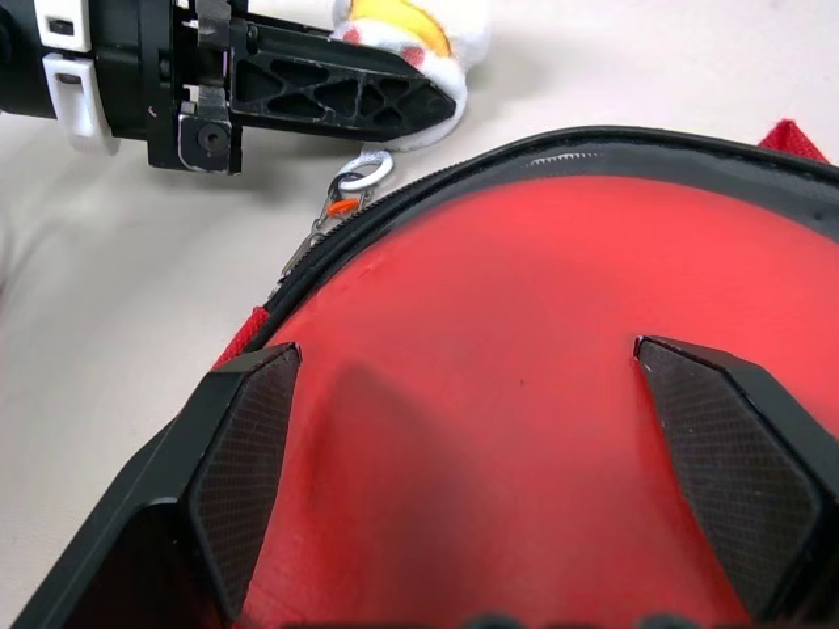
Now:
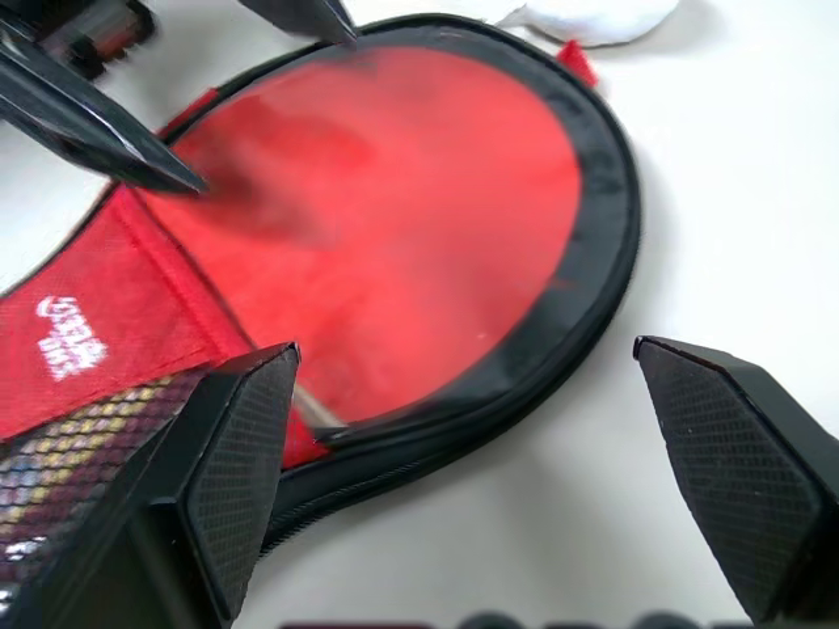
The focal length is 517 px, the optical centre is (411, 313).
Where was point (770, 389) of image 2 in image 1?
on the gripper
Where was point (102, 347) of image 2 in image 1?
out of view
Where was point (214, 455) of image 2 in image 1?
on the gripper
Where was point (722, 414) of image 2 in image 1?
on the gripper
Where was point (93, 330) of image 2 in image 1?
out of view
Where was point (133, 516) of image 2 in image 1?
on the gripper
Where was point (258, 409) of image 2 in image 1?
on the gripper
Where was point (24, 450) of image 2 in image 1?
out of view
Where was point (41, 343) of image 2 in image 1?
out of view
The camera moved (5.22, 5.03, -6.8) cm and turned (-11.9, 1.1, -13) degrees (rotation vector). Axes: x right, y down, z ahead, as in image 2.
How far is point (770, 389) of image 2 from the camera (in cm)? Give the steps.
In image 1: it moves with the camera, so can't triangulate
Depth ≈ 7.2 cm
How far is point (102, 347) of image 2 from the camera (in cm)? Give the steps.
In image 1: out of view, so can't triangulate
Depth ≈ 16.2 cm
